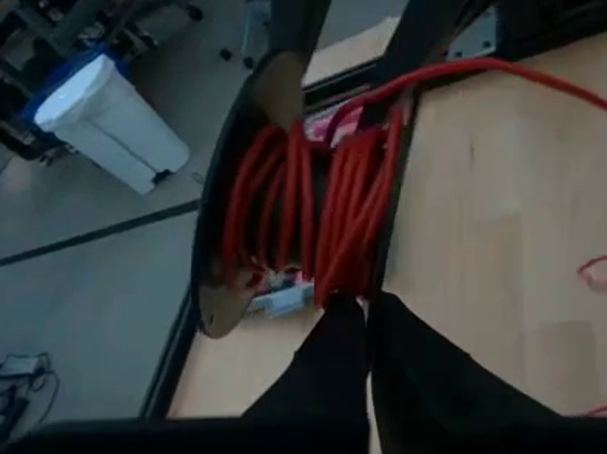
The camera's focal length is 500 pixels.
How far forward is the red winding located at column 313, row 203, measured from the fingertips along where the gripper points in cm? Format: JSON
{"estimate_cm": 1.0}
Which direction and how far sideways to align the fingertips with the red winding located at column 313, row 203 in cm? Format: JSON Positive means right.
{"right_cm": -1.4}
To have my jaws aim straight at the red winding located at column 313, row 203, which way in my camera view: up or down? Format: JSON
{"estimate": "up"}
